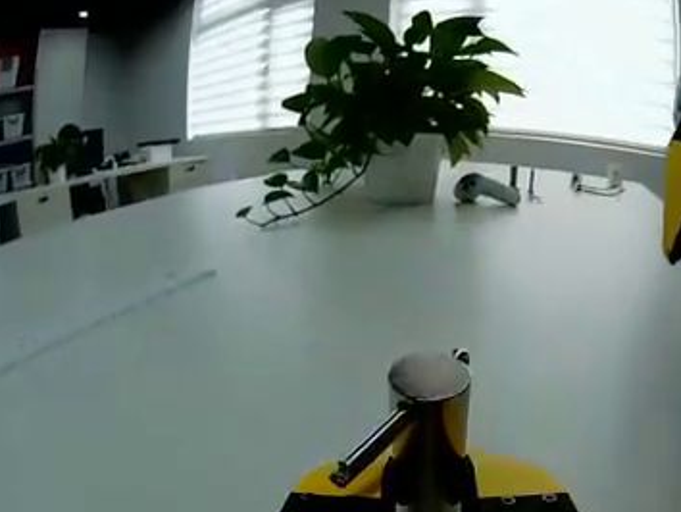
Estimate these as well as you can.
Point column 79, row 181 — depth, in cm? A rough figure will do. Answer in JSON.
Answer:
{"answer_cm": 237}
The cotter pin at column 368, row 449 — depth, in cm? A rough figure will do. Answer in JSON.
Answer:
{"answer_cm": 8}
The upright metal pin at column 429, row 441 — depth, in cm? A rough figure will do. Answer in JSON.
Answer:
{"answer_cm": 9}
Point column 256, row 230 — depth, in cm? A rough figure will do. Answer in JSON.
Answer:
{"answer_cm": 56}
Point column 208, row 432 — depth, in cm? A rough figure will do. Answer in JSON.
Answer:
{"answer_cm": 18}
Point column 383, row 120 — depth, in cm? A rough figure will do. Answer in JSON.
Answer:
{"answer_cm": 61}
